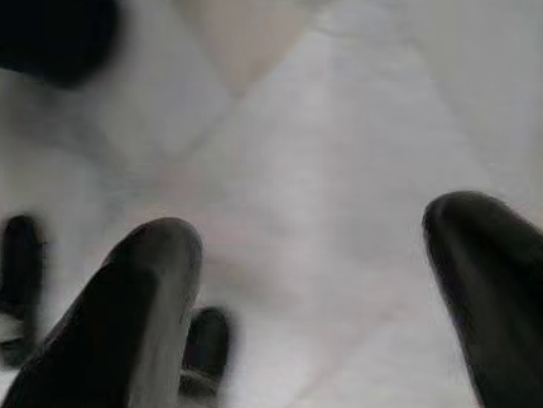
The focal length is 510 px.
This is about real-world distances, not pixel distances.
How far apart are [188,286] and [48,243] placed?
64.2cm

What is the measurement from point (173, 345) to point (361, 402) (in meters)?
0.60

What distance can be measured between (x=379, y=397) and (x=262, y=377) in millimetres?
145

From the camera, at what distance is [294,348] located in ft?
2.05

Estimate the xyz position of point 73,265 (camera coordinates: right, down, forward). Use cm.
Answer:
(-25.7, 8.0, 65.2)

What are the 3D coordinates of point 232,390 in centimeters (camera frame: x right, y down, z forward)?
(-4.7, 22.8, 61.8)

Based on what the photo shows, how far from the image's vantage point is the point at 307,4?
63.6cm

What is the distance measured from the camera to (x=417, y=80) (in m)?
0.64

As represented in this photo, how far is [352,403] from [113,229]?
1.217ft

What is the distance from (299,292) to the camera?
24.63 inches

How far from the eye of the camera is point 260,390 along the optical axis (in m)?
0.62

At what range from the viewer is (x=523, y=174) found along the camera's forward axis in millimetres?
639

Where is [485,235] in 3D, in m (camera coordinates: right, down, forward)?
(0.034, 0.005, 0.082)

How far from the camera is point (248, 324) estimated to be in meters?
0.62

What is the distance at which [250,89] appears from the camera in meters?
0.64

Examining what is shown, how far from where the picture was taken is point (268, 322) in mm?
625
